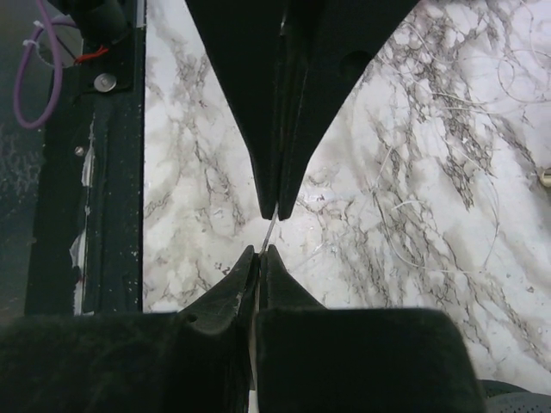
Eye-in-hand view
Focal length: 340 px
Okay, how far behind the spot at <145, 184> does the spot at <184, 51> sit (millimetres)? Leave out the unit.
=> 63
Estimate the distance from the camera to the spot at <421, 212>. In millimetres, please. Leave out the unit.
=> 389
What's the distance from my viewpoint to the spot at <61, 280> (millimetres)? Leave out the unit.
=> 371
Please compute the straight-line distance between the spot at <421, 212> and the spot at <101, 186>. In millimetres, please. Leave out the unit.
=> 382
